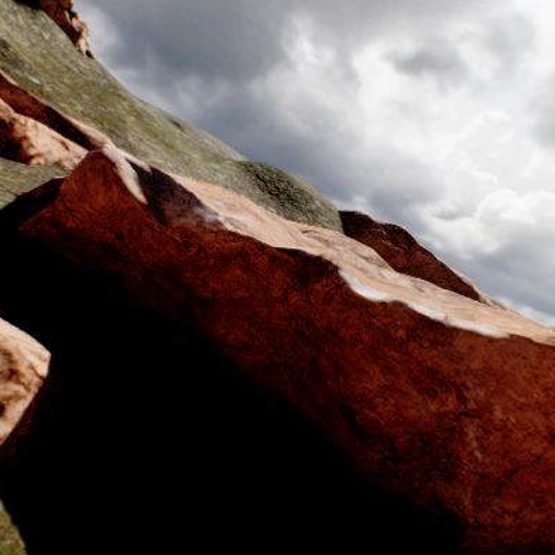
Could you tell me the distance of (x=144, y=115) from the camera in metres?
60.5

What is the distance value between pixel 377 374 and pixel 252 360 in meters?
5.69

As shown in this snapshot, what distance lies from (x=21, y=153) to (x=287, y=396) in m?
22.8

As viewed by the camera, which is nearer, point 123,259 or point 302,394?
point 302,394

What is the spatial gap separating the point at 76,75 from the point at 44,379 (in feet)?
176

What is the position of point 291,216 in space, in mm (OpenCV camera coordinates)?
(1880, -7620, 55708)

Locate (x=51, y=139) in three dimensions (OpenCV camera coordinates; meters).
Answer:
(-15.10, -9.39, 31.16)

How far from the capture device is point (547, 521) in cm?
1524

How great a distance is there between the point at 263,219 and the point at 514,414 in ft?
43.7

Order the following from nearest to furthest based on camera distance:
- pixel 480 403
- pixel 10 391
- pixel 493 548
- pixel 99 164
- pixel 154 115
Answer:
1. pixel 10 391
2. pixel 480 403
3. pixel 493 548
4. pixel 99 164
5. pixel 154 115

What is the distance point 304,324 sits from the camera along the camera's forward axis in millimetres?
16685

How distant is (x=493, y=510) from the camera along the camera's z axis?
15.1 m

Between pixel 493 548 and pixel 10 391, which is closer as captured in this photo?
pixel 10 391

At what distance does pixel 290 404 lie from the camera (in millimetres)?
18449

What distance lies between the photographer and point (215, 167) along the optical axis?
186 ft

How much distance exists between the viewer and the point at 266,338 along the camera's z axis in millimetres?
17976

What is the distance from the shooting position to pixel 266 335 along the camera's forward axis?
17.9 metres

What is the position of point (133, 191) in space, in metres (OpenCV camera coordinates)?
(-5.75, -3.51, 18.54)

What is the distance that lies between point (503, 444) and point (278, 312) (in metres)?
8.65

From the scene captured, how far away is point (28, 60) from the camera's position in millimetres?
48263

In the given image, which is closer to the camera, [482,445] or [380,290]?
[482,445]

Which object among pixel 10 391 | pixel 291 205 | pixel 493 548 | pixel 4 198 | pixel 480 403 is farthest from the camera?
pixel 291 205

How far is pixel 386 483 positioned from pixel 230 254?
33.1 ft
